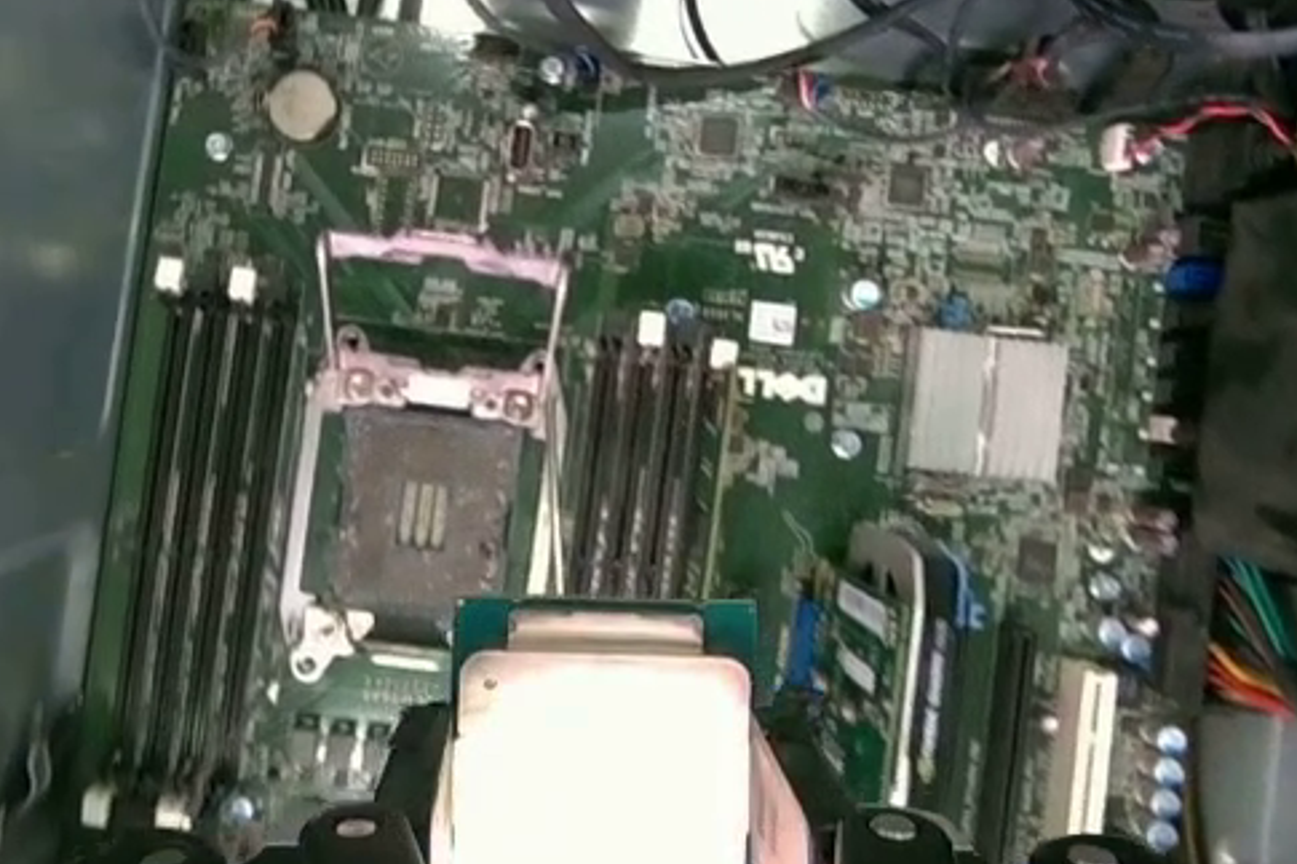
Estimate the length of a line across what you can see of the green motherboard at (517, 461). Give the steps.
True size ≈ 30.7 cm
Edge pixels: (123, 416), (1165, 536)
Size in the image = √((1165 - 123)² + (536 - 416)²) = 1049 px
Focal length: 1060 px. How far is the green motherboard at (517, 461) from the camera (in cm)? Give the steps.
Distance from the camera = focal length × true size / size in the image = 1060 × 30.7 / 1049 = 31.0 cm
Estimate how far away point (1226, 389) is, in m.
0.284
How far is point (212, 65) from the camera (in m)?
0.307
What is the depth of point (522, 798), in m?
0.151
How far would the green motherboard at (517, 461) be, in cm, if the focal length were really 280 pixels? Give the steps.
Distance from the camera = focal length × true size / size in the image = 280 × 30.7 / 1049 = 8.2 cm
